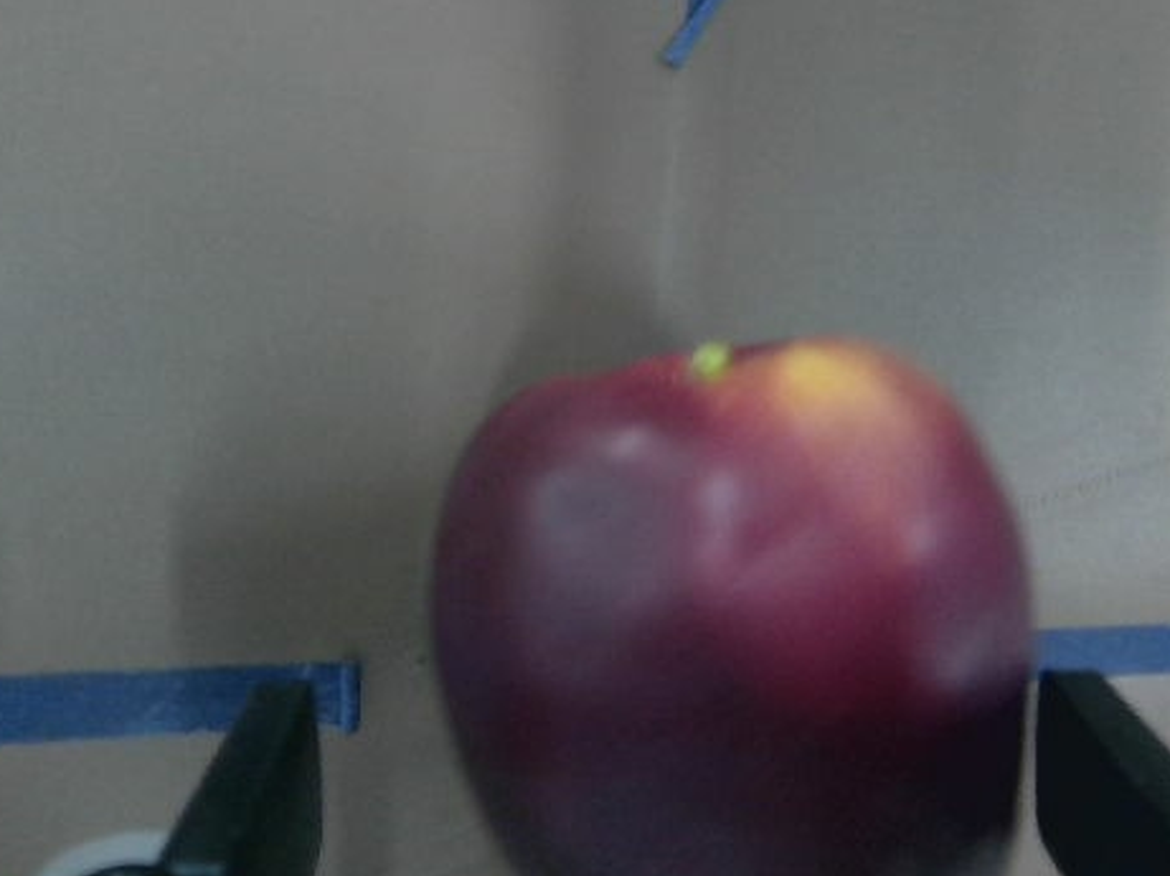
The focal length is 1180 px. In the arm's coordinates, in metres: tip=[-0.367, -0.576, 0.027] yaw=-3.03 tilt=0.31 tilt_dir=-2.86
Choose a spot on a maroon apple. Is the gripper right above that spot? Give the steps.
Maroon apple: at (737, 615)
Spot straight below the gripper: (669, 701)
Offset right in the picture ≈ 0.007 m
Offset up in the picture ≈ 0.013 m
Picture right, in the arm's axes = (cos(yaw), sin(yaw)) = (cos(-3.03), sin(-3.03)) = (-0.994, -0.111)
Picture up, in the arm's axes = (-sin(yaw), cos(yaw)) = (0.111, -0.994)
Move = offset right * picture right + offset up * picture up = 0.007 * (-0.994, -0.111) + 0.013 * (0.111, -0.994) = (-0.006, -0.014) m
Goal = tip + move = (-0.367, -0.576) + (-0.006, -0.014) = (-0.373, -0.590) m
Length of the move = sqrt((-0.006)^2 + (-0.014)^2) = 0.015 m
Lined up (within 0.02 m)? 0.015 < 0.02, so yes
